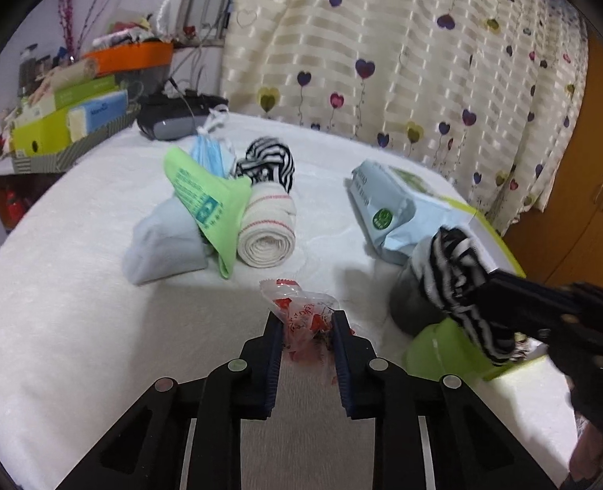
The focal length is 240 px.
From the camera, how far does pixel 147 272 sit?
0.143 m

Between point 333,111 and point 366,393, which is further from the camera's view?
point 333,111

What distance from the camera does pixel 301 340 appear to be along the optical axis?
113 mm

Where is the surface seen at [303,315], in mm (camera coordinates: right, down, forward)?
(1, 34, 116)

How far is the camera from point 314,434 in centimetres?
10.9

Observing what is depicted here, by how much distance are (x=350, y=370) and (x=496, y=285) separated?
0.075m

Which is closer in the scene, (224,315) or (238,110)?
(224,315)

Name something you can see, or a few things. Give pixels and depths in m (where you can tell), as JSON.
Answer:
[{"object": "rolled cream cloth", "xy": [268, 228], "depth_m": 0.169}, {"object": "green sock", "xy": [210, 204], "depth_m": 0.152}, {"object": "red-and-clear plastic wrapper", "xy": [301, 304]}, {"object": "light blue sock", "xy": [163, 240], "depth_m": 0.138}]

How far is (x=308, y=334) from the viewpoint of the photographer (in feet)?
0.372

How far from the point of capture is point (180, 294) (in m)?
0.158

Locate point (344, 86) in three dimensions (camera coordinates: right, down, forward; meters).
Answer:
(0.123, -0.468, 0.605)

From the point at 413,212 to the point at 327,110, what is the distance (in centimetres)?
57.1

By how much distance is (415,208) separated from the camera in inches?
7.99

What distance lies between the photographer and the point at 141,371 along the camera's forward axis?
0.359ft

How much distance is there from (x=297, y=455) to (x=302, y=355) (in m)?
0.063

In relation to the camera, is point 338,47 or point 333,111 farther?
point 333,111

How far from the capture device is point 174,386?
6.4cm

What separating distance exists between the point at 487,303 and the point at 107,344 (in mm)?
217
